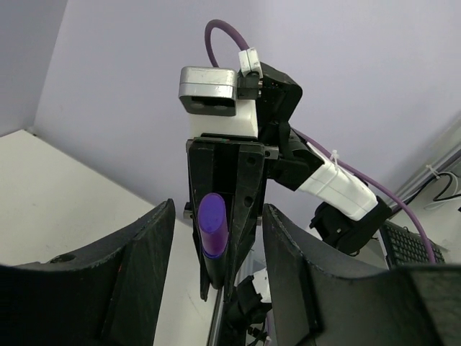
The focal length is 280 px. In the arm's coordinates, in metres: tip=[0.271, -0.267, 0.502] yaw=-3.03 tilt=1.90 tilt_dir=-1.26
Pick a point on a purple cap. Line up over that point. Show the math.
Purple cap: at (212, 208)
Where the gripper would land: (211, 218)
Gap right in the image ≈ 0.000 m
Gap up in the image ≈ 0.006 m
Image right, in the arm's axes = (cos(yaw), sin(yaw)) = (cos(-3.03), sin(-3.03)) = (-0.994, -0.111)
Image up, in the arm's axes = (-sin(yaw), cos(yaw)) = (0.111, -0.994)
Move = gap right × image right + gap up × image up = 0.000 × (-0.994, -0.111) + 0.006 × (0.111, -0.994) = (0.001, -0.006) m
Target = tip + move = (0.271, -0.267) + (0.001, -0.006) = (0.272, -0.273) m
Distance to move = √(0.001² + (-0.006)²) = 0.006 m
Lined up to begin with (within 0.02 m)? 0.006 < 0.02, so yes
